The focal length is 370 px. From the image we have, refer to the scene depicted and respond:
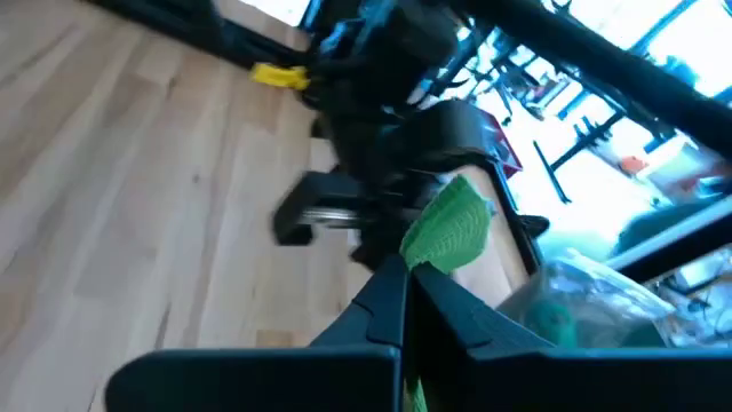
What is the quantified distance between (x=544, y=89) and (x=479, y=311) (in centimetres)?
392.9

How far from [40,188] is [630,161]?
13.854 ft

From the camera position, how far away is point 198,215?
1.103 feet

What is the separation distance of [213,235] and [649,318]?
0.465 metres

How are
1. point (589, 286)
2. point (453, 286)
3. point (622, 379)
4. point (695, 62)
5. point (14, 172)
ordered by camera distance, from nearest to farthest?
point (622, 379)
point (453, 286)
point (14, 172)
point (589, 286)
point (695, 62)

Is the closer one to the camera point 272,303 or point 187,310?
point 187,310

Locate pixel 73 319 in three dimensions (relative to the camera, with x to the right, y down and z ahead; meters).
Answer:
(-0.199, 0.075, 0.243)

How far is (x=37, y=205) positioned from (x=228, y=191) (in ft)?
0.470

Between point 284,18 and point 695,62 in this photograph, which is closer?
point 284,18

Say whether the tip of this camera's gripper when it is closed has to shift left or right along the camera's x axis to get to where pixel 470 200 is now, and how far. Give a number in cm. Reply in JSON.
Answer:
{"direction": "right", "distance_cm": 2.0}

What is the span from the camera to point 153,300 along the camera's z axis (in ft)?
0.904

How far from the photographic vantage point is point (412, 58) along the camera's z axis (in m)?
0.244

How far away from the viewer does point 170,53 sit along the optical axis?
444mm

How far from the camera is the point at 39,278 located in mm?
247

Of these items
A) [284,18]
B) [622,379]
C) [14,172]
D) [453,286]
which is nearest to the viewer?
[622,379]

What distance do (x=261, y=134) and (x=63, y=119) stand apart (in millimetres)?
184

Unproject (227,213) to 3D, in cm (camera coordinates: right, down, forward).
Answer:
(-14.0, 0.6, 35.4)

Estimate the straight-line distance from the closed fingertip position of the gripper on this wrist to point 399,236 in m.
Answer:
0.126

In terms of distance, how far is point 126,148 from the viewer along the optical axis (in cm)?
33.8

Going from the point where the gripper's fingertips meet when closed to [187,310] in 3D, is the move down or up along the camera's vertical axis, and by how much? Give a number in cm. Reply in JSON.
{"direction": "down", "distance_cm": 6.1}

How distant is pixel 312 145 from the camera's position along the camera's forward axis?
1.575 ft

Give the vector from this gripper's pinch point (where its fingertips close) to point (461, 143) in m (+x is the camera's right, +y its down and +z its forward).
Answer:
(0.042, -0.056, 0.111)

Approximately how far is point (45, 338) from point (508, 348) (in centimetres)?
29.2

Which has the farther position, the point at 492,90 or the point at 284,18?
the point at 492,90

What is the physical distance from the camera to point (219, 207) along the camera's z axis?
0.352m

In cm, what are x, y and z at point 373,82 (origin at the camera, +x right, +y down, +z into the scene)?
(0.0, -8.8, 26.1)

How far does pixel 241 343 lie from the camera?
0.950 feet
